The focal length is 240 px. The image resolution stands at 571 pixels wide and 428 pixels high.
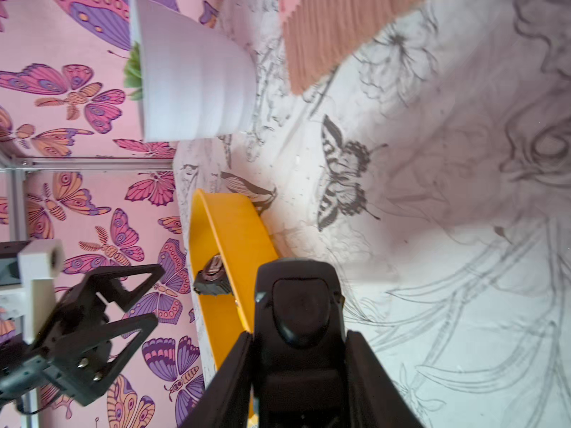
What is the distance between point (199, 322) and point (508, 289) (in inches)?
30.80

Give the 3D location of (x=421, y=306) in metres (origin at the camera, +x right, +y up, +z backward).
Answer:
(0.082, -0.052, -0.140)

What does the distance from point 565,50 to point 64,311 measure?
407mm

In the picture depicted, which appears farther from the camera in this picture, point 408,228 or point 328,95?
point 328,95

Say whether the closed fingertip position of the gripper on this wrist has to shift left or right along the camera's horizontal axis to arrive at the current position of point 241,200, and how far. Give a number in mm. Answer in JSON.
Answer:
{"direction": "left", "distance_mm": 62}

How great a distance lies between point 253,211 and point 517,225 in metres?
0.255

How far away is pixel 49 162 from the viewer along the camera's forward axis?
73.9 centimetres

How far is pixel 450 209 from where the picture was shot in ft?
0.395

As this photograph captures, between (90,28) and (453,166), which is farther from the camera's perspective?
(90,28)

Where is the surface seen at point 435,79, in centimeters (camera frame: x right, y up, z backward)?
(7.8, 6.5, -11.9)

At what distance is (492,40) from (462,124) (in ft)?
0.109

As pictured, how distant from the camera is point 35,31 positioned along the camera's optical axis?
392 mm

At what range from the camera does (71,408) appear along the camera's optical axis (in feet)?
2.261

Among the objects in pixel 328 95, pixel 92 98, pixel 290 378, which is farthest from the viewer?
pixel 92 98

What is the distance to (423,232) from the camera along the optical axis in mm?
134

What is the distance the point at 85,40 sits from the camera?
0.419 meters

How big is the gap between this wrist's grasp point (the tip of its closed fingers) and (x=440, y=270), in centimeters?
8.8

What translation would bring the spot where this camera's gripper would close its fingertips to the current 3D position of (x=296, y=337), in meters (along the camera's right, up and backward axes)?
(-0.003, 0.012, 0.019)

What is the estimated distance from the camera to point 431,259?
13.1 centimetres

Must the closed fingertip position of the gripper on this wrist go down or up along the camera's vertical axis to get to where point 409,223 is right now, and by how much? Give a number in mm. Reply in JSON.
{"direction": "up", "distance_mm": 44}

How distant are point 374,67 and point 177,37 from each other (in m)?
0.180

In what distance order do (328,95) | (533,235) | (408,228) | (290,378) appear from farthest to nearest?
(328,95)
(408,228)
(533,235)
(290,378)

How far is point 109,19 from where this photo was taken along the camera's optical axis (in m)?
0.388

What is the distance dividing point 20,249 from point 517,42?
14.68 inches

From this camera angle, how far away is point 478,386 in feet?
0.389

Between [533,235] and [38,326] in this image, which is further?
[38,326]

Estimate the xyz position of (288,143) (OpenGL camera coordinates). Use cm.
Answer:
(0.4, 6.6, -24.1)
